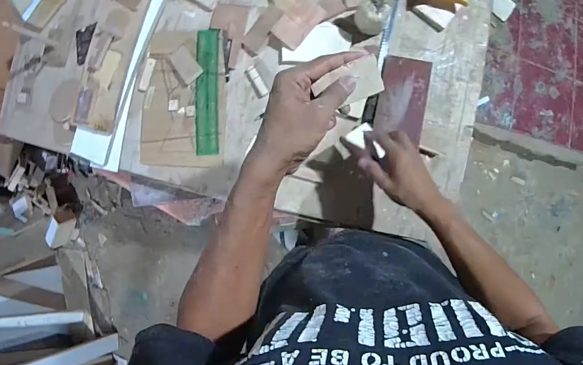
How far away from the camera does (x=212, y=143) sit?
72.6cm

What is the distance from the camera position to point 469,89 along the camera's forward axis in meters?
0.696

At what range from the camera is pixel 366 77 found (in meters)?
0.376

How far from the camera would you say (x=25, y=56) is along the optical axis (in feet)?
2.416

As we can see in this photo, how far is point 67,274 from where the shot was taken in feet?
4.921

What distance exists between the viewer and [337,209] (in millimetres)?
732

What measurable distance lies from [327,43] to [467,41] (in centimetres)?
30.3

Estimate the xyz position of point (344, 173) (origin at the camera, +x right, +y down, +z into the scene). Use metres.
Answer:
(0.103, -0.017, 0.724)

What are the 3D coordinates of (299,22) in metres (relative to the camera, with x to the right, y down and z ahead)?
(0.009, -0.301, 0.665)

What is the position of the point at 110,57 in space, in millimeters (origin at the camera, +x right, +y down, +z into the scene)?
(-387, -257, 693)

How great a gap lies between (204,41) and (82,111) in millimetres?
296

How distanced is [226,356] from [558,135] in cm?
153.9

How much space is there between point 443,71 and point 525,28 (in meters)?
0.906

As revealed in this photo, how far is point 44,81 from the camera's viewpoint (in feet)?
2.468

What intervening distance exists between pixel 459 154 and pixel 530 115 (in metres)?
0.847

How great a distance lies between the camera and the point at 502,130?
4.204 ft

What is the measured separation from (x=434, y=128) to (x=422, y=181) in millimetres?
235

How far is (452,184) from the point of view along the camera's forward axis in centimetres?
72.0
